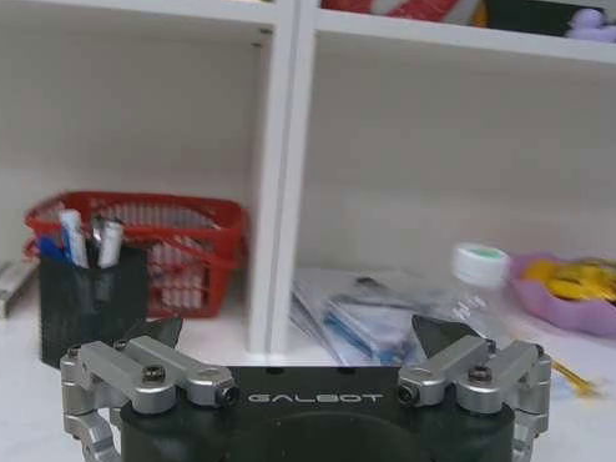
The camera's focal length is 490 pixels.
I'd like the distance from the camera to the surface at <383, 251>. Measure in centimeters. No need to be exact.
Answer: 77cm
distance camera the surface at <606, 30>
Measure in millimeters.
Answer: 530mm
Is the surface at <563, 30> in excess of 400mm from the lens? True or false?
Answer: true
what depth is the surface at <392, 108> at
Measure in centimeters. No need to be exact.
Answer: 72cm
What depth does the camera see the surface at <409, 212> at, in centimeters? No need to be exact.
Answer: 76cm
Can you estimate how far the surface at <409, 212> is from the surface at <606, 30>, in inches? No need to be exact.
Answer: 13in
